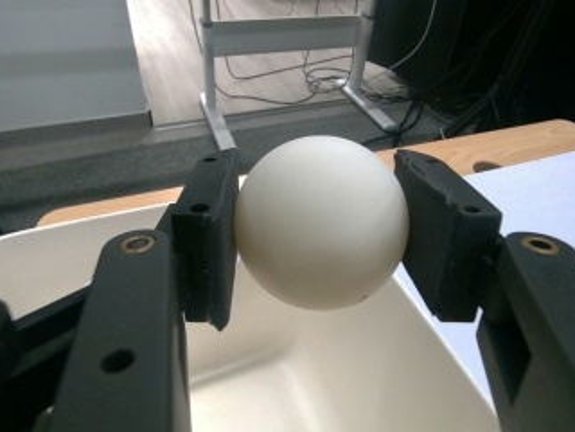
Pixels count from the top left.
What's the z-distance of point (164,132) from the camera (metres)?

1.726 m

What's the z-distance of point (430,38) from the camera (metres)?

1.805 m

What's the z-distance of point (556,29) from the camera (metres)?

1.345 m

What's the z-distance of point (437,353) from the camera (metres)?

0.145 m

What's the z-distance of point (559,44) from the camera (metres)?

1.357 m

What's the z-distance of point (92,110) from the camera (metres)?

1.654 m

